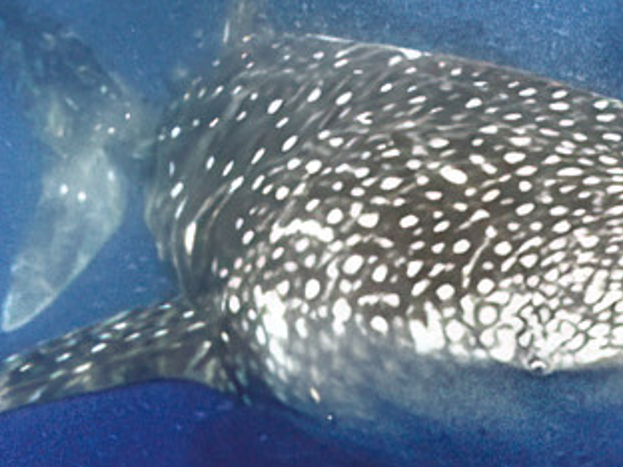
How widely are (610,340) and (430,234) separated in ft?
2.46

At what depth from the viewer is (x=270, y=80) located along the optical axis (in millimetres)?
4733

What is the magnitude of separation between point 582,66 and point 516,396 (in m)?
14.0

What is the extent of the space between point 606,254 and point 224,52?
3788mm

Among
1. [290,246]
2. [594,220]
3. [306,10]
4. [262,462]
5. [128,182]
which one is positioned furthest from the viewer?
[306,10]

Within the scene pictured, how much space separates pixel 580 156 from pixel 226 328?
1492mm

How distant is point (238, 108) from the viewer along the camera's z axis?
186 inches

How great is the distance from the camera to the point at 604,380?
225 centimetres

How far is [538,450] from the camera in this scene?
273 centimetres

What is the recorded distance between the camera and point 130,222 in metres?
7.72

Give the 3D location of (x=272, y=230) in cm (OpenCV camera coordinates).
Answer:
(-13, -1, 341)

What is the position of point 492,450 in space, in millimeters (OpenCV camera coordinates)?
(570, 692, 2844)

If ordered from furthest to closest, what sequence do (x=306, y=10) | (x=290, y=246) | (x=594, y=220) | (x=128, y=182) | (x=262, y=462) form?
(x=306, y=10)
(x=128, y=182)
(x=262, y=462)
(x=290, y=246)
(x=594, y=220)

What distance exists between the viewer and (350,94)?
13.1ft

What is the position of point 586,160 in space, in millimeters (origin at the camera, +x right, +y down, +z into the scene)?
(889, -241, 2872)

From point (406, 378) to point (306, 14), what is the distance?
962 centimetres

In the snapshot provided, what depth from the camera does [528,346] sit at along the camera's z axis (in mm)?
2342

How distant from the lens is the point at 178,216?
14.7 feet

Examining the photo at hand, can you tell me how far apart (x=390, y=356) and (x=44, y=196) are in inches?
207

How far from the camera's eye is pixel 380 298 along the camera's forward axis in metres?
2.78

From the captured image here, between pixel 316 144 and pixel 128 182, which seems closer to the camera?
pixel 316 144

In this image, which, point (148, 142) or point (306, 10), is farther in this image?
point (306, 10)

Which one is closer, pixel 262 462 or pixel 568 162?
pixel 568 162
